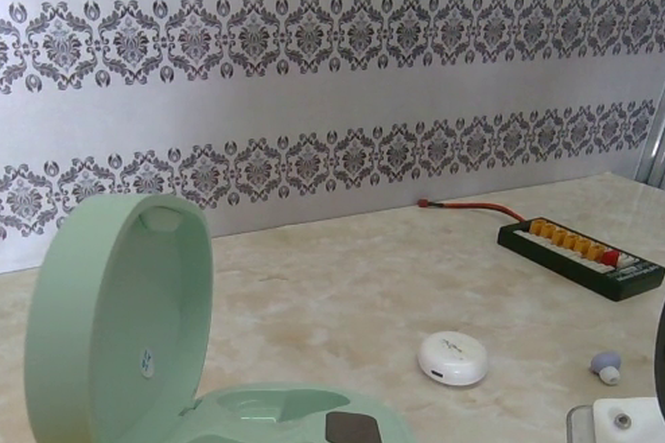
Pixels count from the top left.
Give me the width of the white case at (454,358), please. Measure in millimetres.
About 48 millimetres
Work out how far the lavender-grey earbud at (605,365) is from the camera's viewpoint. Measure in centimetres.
About 37.5 centimetres
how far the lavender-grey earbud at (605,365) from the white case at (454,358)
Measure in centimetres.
About 11.1 centimetres
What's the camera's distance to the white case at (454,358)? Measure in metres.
About 0.370 metres
